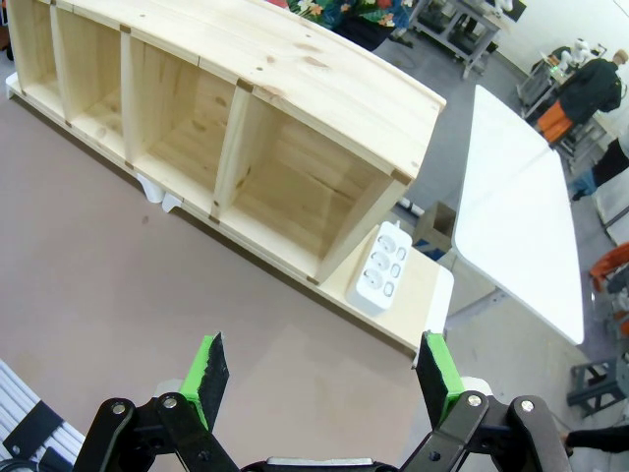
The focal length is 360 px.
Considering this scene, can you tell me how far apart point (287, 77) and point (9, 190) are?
0.585 m

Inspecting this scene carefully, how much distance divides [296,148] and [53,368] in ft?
1.814

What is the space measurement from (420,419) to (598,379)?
1500 mm

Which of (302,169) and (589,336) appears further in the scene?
(589,336)

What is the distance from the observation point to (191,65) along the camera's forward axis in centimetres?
53.4

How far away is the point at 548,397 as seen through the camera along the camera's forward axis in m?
1.911

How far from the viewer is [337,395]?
0.559m

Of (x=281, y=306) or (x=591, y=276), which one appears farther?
(x=591, y=276)

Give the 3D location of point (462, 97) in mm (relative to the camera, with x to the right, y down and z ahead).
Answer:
(1641, -1636, 3497)

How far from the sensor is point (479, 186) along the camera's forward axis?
3.489ft

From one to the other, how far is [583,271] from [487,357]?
1868 mm

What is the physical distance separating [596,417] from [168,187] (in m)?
3.209

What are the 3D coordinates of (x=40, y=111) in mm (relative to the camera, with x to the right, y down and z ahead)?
(-580, -283, 556)

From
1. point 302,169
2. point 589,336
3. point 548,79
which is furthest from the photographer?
point 548,79

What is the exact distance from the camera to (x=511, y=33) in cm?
438.6

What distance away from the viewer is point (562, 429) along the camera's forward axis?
1.814 m

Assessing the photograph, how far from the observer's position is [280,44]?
0.399 meters

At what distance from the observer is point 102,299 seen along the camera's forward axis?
49.7 centimetres

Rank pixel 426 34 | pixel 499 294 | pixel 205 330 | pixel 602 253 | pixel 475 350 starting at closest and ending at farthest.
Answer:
pixel 205 330
pixel 499 294
pixel 475 350
pixel 602 253
pixel 426 34

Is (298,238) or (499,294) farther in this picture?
(499,294)

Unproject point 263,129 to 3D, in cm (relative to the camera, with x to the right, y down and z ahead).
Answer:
(-7.6, -17.4, 51.2)

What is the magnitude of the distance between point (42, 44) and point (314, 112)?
2.201 feet

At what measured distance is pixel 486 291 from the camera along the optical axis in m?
2.075
